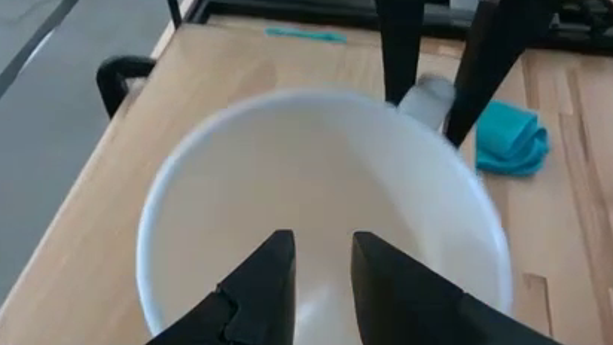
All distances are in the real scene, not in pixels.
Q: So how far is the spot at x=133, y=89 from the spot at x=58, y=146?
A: About 117.7 centimeters.
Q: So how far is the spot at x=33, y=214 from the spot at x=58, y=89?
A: About 51.8 centimeters.
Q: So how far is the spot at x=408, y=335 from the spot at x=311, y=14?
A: About 52.6 centimeters.
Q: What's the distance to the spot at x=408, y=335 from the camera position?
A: About 7.2 centimeters.
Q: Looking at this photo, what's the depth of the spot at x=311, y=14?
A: About 55.6 centimeters.
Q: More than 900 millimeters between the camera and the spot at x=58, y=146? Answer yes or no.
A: Yes.
